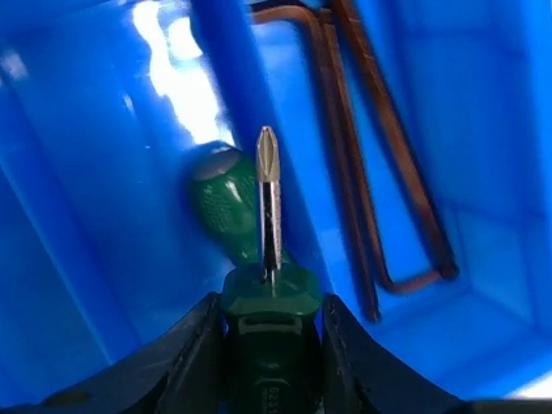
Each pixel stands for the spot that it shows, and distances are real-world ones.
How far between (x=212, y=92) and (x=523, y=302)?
16.2 cm

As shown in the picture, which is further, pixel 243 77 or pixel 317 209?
pixel 317 209

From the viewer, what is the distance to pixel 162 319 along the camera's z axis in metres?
0.23

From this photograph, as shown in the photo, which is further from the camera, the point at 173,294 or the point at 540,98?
the point at 173,294

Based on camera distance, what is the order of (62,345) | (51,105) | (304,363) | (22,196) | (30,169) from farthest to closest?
1. (62,345)
2. (51,105)
3. (30,169)
4. (22,196)
5. (304,363)

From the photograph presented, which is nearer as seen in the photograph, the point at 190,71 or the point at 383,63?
the point at 190,71

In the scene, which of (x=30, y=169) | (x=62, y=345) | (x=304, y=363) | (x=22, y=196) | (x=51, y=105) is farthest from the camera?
(x=62, y=345)

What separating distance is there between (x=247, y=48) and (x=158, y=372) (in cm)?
11.9

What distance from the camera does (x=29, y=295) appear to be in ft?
0.70

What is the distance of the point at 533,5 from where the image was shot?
0.530 ft

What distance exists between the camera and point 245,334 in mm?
124

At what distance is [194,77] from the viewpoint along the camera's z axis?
0.696 ft

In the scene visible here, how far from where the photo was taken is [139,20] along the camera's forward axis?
7.94 inches

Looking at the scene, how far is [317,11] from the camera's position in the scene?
0.704 feet

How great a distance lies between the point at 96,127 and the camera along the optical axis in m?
0.21

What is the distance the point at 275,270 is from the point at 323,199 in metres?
0.11

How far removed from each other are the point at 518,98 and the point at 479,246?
82 mm

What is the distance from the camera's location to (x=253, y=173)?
0.20 meters

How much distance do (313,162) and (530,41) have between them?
10.2cm

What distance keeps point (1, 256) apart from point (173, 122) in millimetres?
88

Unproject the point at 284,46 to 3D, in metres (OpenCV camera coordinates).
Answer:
(0.004, -0.067, 0.219)

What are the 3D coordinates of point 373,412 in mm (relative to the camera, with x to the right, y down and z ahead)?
(12, 26, 63)

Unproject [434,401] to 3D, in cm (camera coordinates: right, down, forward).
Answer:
(2.3, 2.8, 7.0)
